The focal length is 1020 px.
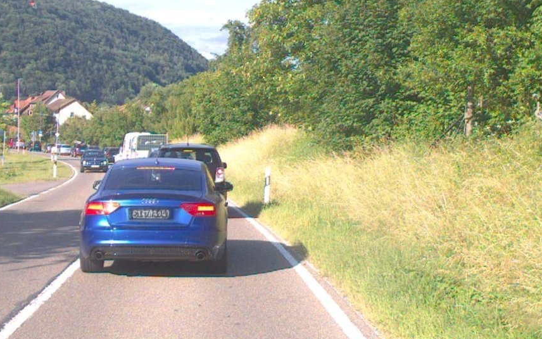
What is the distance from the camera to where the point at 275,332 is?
28.7ft

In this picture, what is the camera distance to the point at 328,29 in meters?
40.1

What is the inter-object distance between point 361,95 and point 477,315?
2662cm

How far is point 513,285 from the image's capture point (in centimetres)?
1029

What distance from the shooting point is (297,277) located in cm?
1256

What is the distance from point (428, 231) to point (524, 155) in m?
6.52

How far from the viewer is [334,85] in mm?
37772

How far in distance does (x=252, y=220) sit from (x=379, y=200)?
3894 millimetres

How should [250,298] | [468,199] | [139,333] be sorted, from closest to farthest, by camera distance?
[139,333], [250,298], [468,199]

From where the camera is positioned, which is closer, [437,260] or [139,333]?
[139,333]

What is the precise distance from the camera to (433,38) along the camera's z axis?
23043 millimetres

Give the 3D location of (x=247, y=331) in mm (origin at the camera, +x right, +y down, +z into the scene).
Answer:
(-199, 1314, 8767)

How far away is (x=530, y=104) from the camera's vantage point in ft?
74.1

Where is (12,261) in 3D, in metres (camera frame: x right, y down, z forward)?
(-3.50, 1.18, 13.88)

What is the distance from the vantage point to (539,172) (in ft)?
59.7

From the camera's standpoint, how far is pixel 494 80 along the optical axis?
77.9ft

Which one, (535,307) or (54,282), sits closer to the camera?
(535,307)

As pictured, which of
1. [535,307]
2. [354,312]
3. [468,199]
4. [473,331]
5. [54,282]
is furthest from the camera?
[468,199]

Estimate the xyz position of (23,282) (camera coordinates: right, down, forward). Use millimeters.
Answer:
(-2852, 1233, 11806)

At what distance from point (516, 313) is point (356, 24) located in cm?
2676

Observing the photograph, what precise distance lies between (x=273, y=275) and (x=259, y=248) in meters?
3.63

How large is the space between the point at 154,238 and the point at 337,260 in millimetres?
2520

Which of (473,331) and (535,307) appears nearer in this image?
(473,331)
